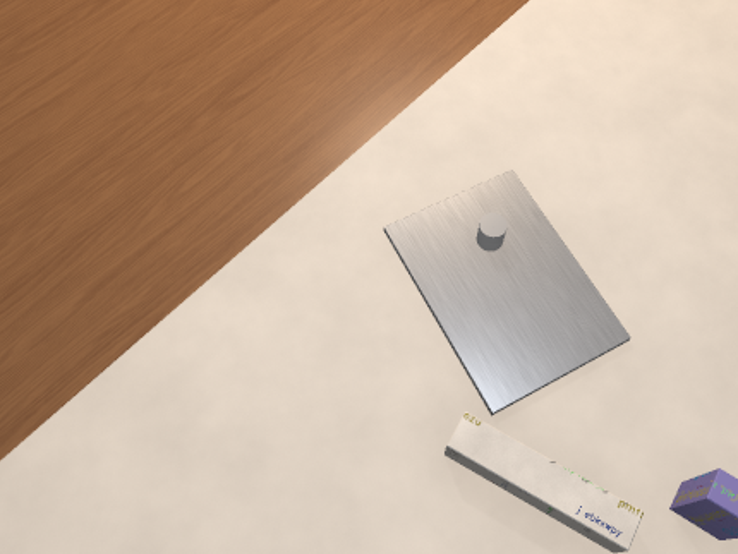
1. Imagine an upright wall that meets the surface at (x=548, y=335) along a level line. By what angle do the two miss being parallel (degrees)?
90°
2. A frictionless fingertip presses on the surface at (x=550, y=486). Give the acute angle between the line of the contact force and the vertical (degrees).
0°
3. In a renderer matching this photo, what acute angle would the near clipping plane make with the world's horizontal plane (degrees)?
26°
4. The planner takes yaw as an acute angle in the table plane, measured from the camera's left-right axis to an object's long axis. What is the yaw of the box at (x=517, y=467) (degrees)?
32°
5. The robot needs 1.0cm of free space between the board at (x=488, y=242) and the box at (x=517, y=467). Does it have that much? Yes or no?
yes
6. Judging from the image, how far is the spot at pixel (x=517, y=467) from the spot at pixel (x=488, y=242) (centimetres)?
18.9cm
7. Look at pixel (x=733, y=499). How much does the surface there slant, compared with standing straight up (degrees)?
89°
